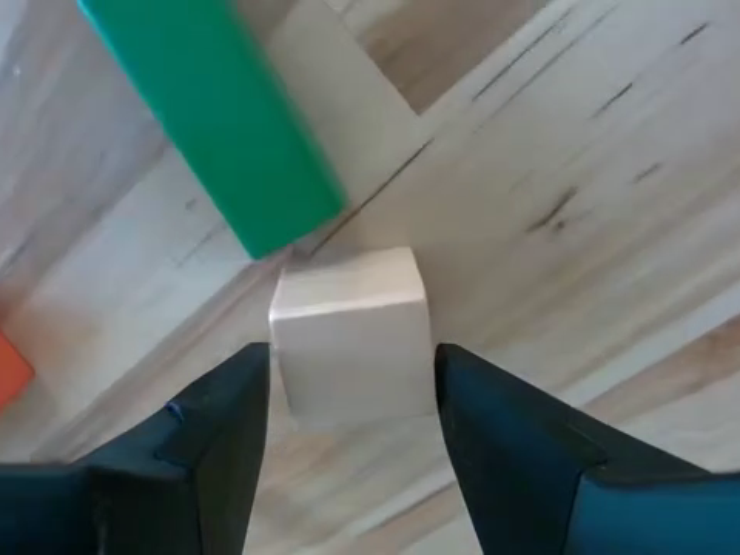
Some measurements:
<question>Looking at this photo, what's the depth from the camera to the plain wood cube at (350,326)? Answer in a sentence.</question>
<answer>I'd estimate 98 millimeters.</answer>
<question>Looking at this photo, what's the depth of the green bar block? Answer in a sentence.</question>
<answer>I'd estimate 93 millimeters.</answer>
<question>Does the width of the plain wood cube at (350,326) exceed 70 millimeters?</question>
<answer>No.</answer>
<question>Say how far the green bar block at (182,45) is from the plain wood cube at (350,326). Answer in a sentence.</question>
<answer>The distance is about 62 millimeters.</answer>
